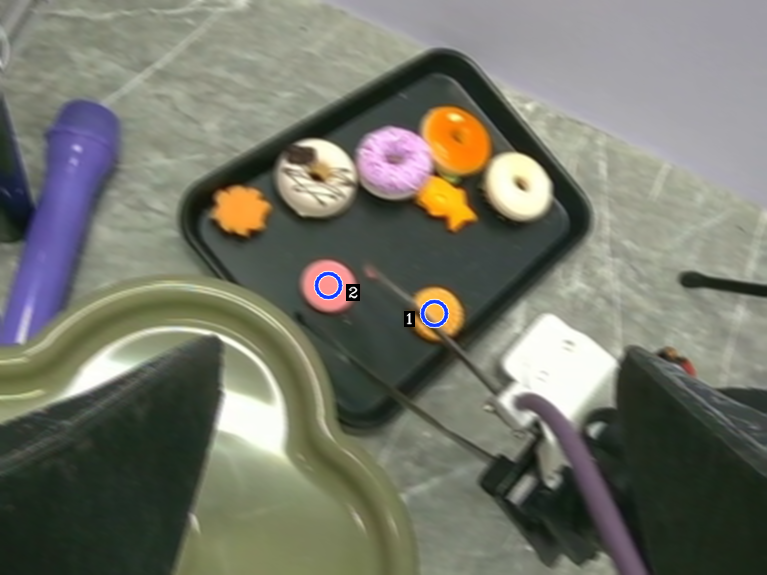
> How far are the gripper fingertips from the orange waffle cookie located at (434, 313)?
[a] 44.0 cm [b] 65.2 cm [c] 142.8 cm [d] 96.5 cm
[a] 44.0 cm
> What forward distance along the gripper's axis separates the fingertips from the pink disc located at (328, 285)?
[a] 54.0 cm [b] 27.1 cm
[b] 27.1 cm
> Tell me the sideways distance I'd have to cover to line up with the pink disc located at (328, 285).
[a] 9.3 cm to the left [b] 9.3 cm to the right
[a] 9.3 cm to the left
